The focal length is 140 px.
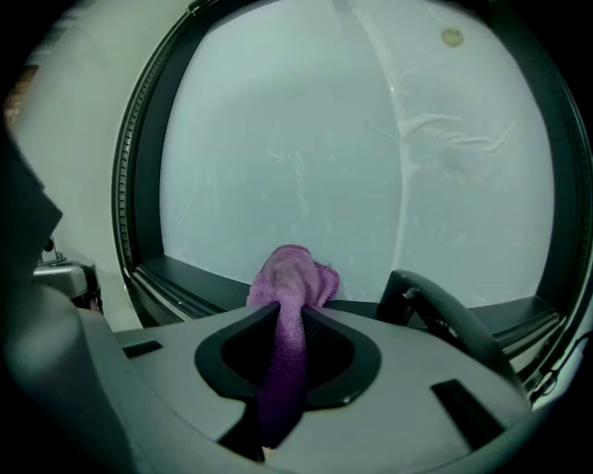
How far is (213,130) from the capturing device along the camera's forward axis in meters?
0.15

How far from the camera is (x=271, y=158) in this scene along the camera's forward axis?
139mm

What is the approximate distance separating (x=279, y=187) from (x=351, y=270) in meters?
0.11

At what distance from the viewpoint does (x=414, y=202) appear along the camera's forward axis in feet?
0.35

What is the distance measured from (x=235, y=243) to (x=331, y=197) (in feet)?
0.41

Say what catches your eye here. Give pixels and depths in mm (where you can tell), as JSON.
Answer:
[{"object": "purple cloth", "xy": [288, 287], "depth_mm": 109}, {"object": "black window handle", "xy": [444, 319]}]

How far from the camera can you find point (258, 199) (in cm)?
15.1

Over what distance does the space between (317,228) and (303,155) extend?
0.07 metres

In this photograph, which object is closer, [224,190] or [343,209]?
[343,209]

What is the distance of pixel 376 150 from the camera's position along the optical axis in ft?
0.36

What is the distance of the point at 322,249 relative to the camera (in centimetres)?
14.1

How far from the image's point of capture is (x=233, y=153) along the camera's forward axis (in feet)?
0.49

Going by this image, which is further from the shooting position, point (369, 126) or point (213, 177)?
point (213, 177)

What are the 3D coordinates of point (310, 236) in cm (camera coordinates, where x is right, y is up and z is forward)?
(1.4, -0.1, 14.2)

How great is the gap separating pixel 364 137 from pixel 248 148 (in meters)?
0.12

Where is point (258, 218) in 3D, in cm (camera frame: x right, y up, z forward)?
(-4.3, 1.9, 15.5)

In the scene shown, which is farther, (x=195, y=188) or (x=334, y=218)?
(x=195, y=188)

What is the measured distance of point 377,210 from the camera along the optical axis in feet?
0.39
